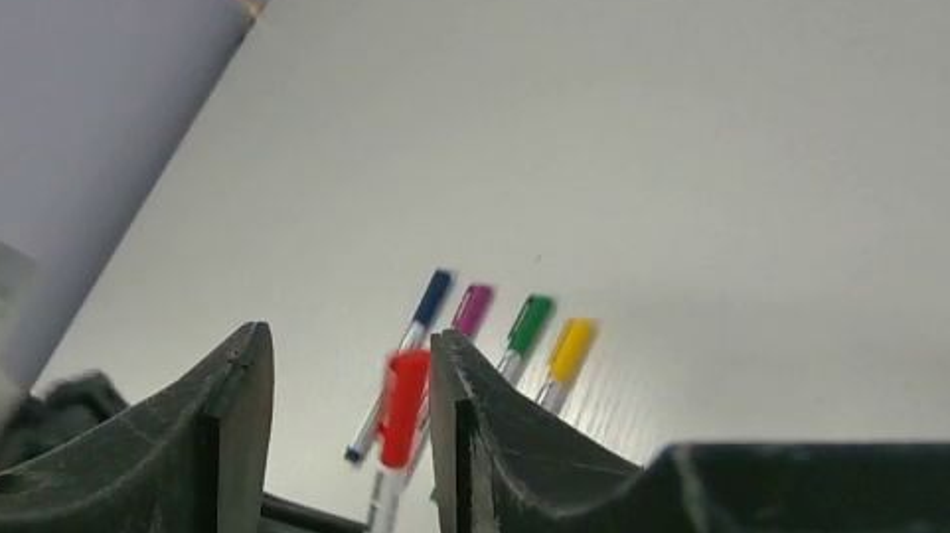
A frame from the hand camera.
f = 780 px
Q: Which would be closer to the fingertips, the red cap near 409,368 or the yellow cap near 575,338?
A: red cap
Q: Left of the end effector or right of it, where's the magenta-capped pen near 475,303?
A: right
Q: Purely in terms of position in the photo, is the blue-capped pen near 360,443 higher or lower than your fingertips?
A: lower
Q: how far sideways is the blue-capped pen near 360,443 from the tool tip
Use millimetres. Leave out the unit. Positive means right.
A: -11
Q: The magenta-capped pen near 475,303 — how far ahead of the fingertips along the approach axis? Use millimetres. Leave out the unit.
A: 213
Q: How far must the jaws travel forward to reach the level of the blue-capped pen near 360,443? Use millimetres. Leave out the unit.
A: 137
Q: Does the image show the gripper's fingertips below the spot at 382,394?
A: no
